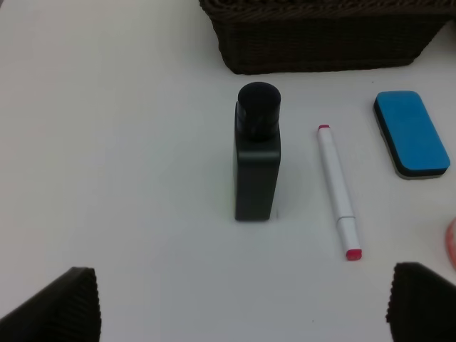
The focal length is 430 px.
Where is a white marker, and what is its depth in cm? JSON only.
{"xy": [338, 191], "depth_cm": 42.1}
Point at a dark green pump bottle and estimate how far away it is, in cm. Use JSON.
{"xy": [256, 160], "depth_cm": 33.2}
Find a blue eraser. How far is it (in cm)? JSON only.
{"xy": [411, 132], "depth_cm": 46.1}
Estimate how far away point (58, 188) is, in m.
0.429
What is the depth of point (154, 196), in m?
0.427
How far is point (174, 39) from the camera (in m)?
0.569
